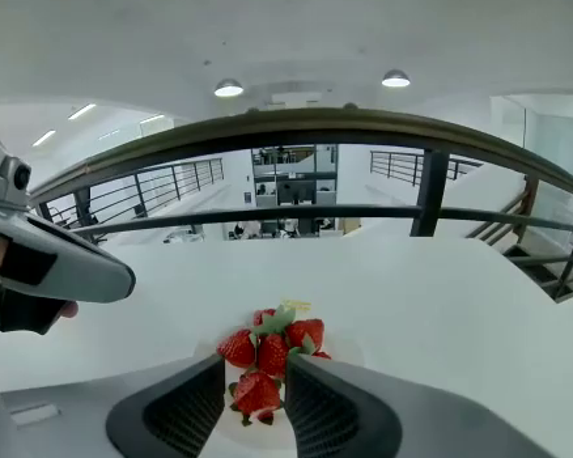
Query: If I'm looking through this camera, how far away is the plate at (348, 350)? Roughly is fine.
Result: 16 centimeters.
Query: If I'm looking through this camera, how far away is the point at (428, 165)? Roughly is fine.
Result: 47 centimeters.
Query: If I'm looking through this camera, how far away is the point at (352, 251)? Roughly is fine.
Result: 34 centimeters.
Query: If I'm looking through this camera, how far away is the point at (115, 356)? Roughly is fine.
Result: 13 centimeters.
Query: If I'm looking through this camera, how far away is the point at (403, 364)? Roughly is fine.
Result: 14 centimeters.
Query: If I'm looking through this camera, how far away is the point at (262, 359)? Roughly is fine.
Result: 13 centimeters.
